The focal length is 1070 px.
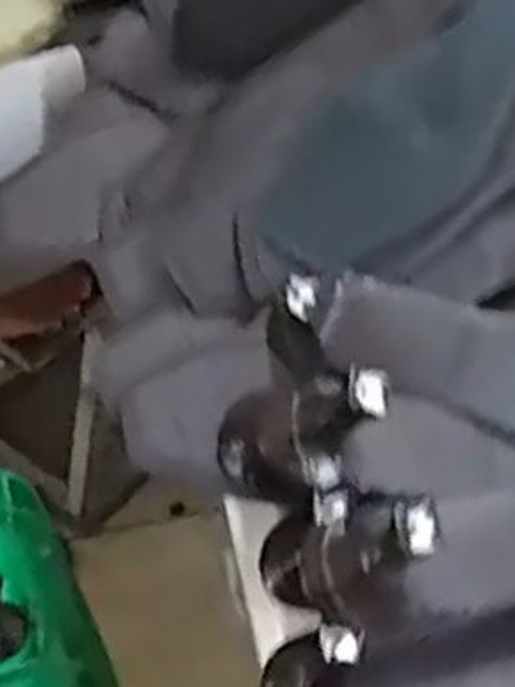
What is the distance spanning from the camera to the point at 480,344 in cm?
45.8

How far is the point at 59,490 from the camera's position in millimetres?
1400

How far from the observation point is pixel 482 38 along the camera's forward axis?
49.5 centimetres

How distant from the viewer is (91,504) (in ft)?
4.548

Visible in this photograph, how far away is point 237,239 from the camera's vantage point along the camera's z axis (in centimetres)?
51.8

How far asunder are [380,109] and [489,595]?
23.2 cm

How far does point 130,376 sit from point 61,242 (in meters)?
0.118

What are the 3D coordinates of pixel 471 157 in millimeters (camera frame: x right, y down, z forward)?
(97, -84, 481)

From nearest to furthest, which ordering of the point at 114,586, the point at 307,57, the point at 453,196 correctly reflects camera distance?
the point at 453,196 < the point at 307,57 < the point at 114,586

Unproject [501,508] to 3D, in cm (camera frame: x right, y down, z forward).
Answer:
(9.6, 6.5, 41.4)

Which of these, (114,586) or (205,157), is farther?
(114,586)

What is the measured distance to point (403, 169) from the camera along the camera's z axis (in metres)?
0.485

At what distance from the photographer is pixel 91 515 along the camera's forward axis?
1385 millimetres

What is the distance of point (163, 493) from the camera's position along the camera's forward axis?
138.0cm

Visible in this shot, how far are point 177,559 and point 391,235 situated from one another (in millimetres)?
909

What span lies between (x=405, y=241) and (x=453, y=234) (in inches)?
0.90

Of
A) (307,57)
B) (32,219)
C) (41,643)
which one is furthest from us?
(41,643)

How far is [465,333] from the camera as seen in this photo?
1.513 feet

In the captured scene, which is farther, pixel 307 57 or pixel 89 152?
pixel 89 152

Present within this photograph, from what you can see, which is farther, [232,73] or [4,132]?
[4,132]

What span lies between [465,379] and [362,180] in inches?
4.14

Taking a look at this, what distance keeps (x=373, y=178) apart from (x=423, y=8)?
0.297ft

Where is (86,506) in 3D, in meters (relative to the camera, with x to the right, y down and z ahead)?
(-0.222, 0.212, 1.385)
